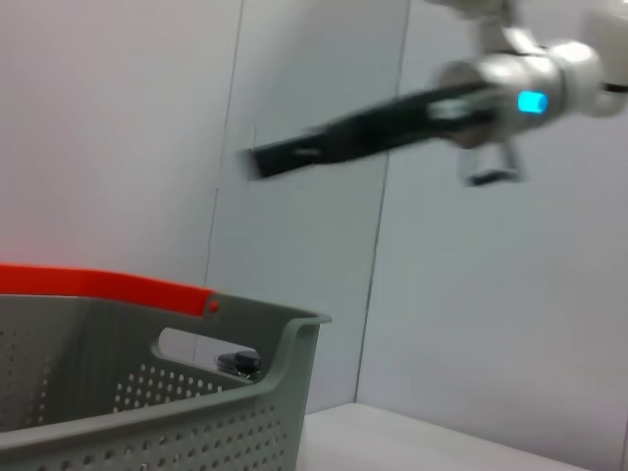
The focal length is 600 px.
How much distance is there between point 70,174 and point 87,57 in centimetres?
10.1

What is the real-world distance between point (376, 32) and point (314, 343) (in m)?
0.661

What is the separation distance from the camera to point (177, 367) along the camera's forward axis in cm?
49.0

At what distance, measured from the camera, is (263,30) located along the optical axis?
701 mm

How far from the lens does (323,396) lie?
89.0 centimetres

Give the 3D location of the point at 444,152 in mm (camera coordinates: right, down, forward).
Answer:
(214, -138, 943)

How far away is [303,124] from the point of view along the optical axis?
2.563 feet

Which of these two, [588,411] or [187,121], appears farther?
[588,411]

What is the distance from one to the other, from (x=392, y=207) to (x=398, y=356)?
0.786 ft

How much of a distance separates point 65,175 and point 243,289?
0.879ft

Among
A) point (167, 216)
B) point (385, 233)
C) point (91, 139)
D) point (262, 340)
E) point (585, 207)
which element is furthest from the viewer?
point (385, 233)

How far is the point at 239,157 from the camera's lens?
685 mm

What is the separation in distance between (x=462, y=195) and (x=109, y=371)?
0.610 meters

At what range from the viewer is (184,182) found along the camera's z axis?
620 mm

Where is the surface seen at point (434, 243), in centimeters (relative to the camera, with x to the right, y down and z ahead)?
(19.8, 0.6, 93.8)

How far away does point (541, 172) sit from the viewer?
876mm

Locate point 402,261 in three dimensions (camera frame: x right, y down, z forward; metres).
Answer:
(0.153, 0.035, 0.958)

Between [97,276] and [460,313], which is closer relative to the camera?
[97,276]

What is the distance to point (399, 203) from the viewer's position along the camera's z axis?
969mm

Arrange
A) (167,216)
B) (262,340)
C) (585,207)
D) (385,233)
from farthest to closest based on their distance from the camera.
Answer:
(385,233), (585,207), (167,216), (262,340)

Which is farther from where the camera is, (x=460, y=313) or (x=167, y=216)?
(x=460, y=313)

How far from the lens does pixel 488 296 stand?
2.937ft

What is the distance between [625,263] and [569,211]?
101mm
